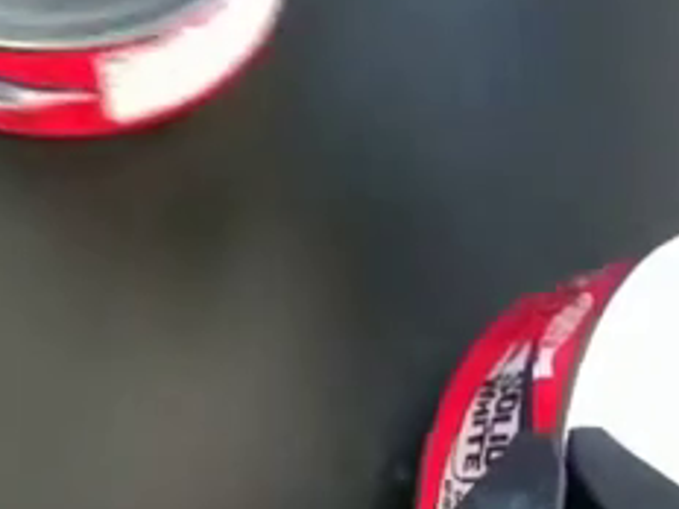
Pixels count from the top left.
> the depth at the point at (182, 223) (cm)? Round it. Number only.
17
> the depth at the point at (223, 469) (cm)? Round it. Number only.
16
> the depth at the point at (320, 200) (cm)? Round it. Number only.
18
> the depth at the point at (77, 299) (cm)? Round it. Number only.
17
